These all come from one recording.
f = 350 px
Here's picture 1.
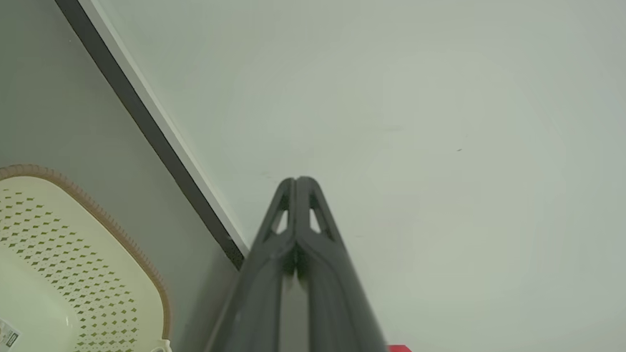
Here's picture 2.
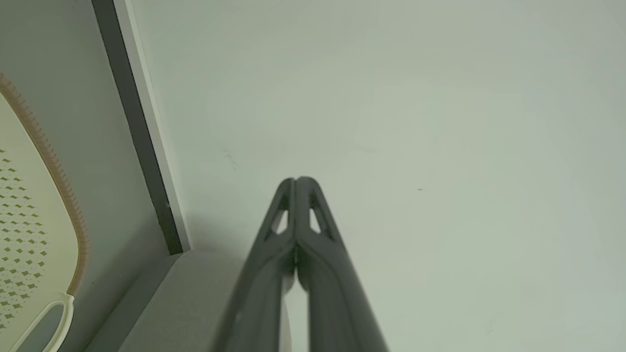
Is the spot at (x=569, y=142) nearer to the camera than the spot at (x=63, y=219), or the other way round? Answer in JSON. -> {"answer": "spot at (x=63, y=219)"}
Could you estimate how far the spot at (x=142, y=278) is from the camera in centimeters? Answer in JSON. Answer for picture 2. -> {"answer_cm": 58.5}
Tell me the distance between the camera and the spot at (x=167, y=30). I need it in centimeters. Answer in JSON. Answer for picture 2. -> {"answer_cm": 44.6}
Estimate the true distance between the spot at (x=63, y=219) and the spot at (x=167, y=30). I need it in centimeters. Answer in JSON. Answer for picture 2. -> {"answer_cm": 27.3}
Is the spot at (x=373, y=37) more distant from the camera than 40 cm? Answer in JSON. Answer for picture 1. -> {"answer": true}
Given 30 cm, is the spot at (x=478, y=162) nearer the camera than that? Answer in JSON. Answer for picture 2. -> {"answer": false}
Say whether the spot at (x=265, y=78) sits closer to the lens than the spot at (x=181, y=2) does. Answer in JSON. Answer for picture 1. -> {"answer": false}
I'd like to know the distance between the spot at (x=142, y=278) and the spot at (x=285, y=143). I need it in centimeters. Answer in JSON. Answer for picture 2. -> {"answer_cm": 35.5}
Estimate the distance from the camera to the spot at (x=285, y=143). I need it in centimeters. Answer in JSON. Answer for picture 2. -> {"answer_cm": 48.6}
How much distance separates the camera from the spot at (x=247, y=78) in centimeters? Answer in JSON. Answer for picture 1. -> {"answer_cm": 60.8}
